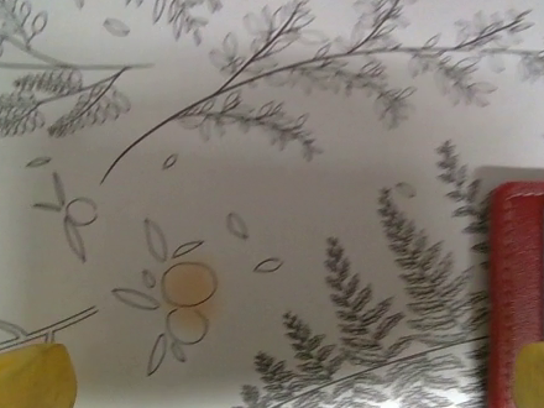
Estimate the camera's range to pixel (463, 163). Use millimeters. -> About 120 mm
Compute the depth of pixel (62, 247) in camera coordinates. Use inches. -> About 4.6 in
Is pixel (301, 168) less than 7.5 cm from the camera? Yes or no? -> No
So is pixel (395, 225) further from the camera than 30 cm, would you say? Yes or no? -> No
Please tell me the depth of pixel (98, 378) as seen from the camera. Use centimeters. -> About 11.8 cm
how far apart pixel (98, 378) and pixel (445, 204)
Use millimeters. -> About 95 mm
